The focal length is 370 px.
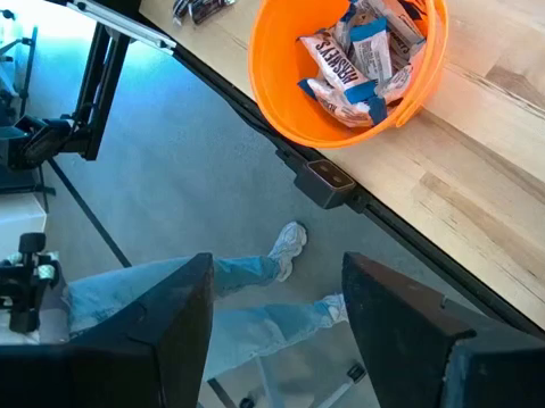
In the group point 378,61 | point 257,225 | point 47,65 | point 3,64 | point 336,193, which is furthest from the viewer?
point 3,64

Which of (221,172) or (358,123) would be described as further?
(221,172)

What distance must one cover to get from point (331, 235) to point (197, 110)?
0.86m

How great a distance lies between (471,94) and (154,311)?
34.5 cm

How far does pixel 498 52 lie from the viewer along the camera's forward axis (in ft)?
1.03

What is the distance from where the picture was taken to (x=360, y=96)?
1.041ft

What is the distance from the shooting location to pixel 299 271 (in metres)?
1.49

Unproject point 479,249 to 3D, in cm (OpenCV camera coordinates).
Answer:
(18.4, 4.1, 34.1)

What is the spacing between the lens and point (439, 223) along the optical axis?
0.36 metres

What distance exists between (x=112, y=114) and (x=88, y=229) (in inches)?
33.75

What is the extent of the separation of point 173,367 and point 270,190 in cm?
146.2

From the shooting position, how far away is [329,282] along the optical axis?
4.653 ft

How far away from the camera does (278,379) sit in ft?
5.40

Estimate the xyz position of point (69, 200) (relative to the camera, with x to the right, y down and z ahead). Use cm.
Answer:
(-147.6, -2.5, 259.4)

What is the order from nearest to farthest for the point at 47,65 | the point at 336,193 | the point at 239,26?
the point at 336,193 → the point at 239,26 → the point at 47,65

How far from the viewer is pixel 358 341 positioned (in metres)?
0.10

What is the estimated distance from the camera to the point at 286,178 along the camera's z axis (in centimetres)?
147.4

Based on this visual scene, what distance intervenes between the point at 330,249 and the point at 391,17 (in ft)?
3.73

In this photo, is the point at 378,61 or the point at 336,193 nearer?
the point at 378,61

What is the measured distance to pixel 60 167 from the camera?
8.589 feet

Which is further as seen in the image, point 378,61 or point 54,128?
point 54,128

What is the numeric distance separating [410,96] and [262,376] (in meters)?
1.59

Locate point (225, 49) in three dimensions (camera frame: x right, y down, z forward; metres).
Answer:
(-0.061, -0.202, 0.479)
